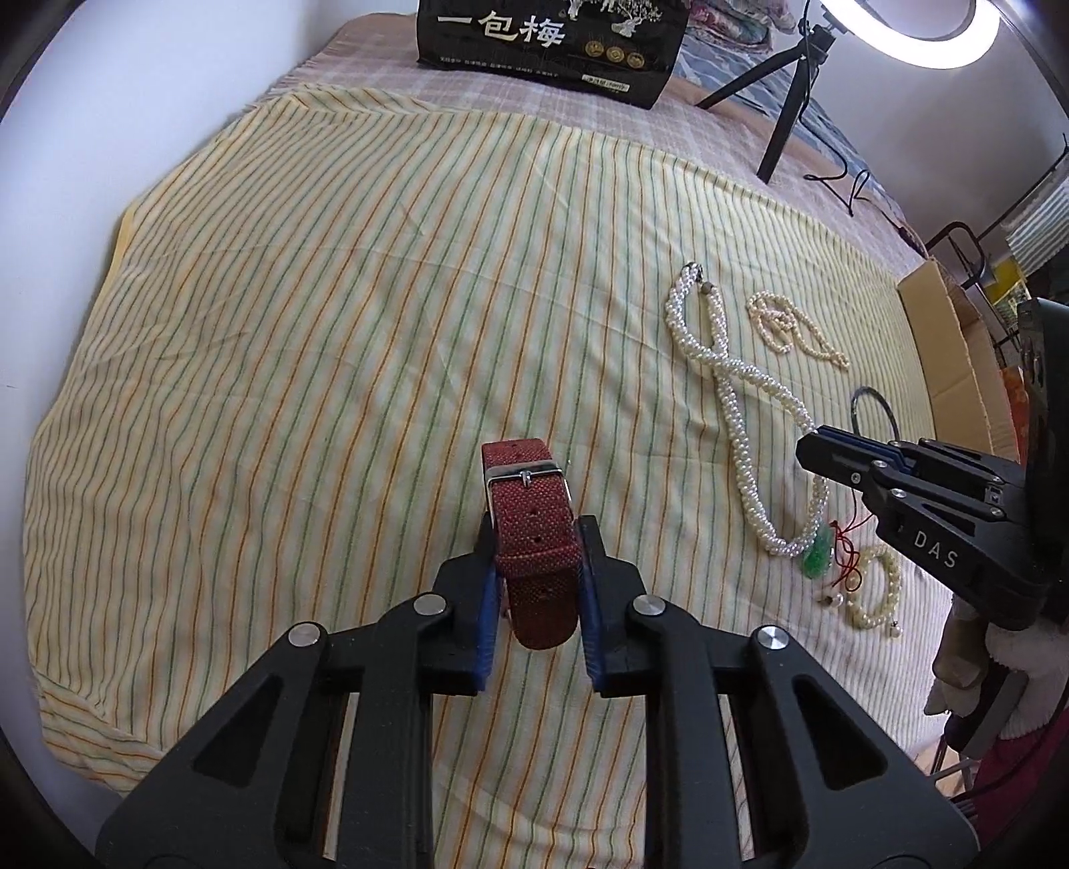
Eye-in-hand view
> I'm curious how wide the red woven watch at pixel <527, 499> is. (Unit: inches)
about 0.8 in
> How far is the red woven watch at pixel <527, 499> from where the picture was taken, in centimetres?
about 10.0 cm
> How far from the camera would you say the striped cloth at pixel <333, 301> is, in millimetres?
about 163 mm
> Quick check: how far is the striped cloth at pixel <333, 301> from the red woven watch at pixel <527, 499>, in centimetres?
about 13.1 cm
